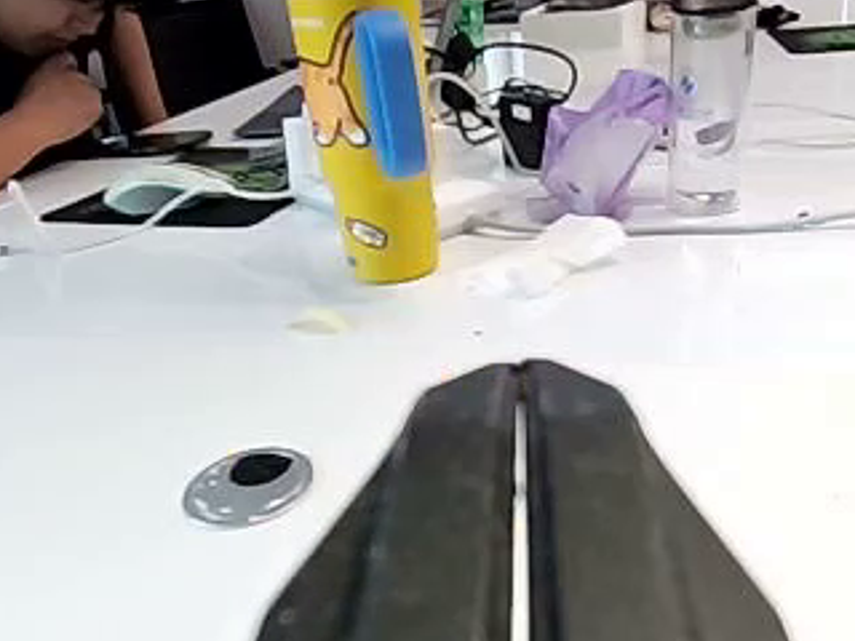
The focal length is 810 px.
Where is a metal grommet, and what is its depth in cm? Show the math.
Position in the image: (249, 487)
Edge pixels: (184, 509), (311, 466)
Span in the image = √((311 - 184)² + (509 - 466)²) = 134 px
Physical span ≈ 5.2 cm
Depth = focal length · physical span / span in the image = 810 · 5.2 / 134 = 31.4 cm
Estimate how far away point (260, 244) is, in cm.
58.6
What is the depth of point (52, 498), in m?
0.343
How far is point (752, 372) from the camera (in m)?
0.383
